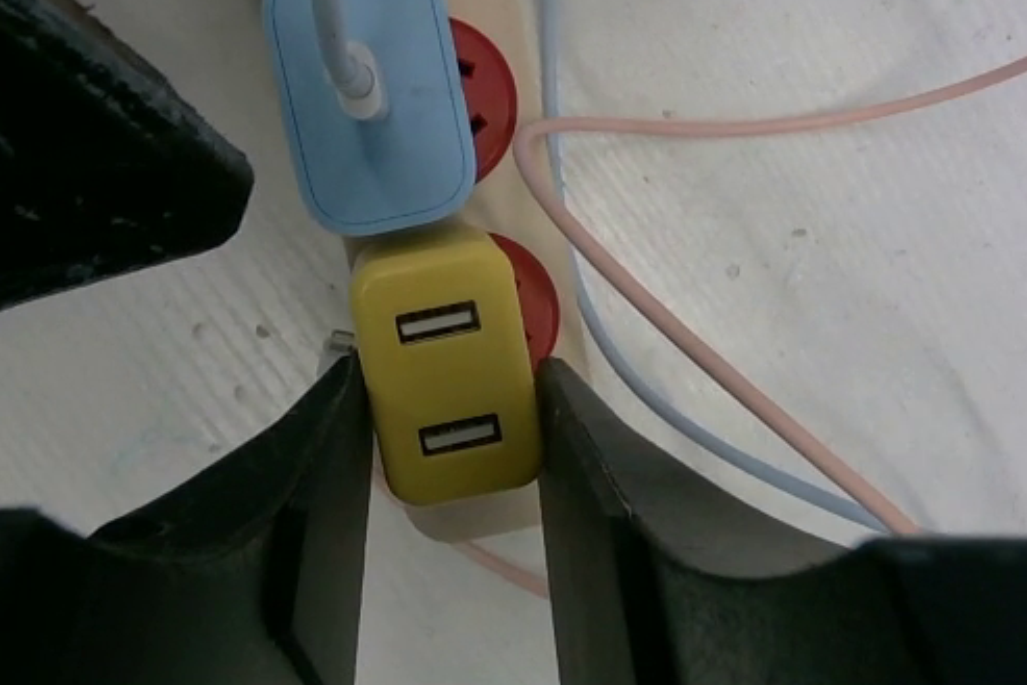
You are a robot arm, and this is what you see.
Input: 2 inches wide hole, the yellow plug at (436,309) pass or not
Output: yes
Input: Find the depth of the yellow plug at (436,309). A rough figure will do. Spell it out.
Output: five inches
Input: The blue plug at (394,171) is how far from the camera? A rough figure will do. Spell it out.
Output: five inches
